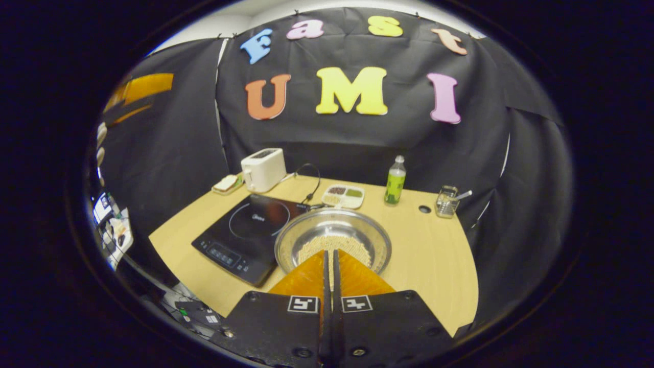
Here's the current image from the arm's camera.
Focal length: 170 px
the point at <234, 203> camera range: 597 mm
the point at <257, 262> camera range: 317 mm
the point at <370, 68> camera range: 572 mm
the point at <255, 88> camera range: 701 mm
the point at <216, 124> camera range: 736 mm
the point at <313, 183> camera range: 781 mm
